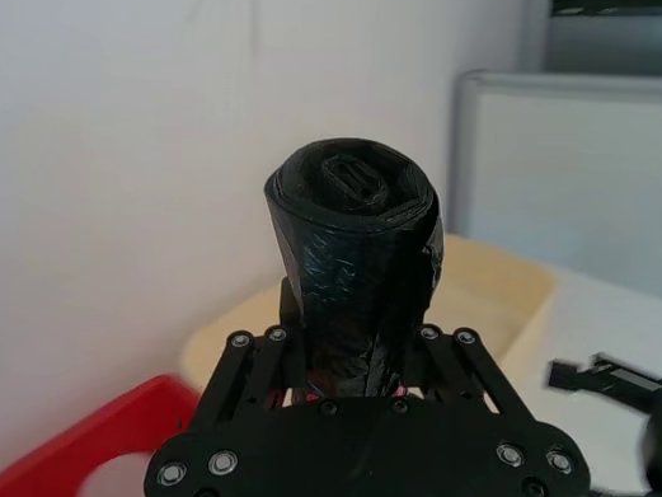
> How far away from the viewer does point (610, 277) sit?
0.702 m
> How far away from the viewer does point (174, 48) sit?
0.408 m
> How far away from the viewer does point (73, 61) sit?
0.356 m
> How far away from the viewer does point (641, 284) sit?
0.682 m
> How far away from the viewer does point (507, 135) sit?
0.707 m
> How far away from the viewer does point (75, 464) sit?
0.393 m
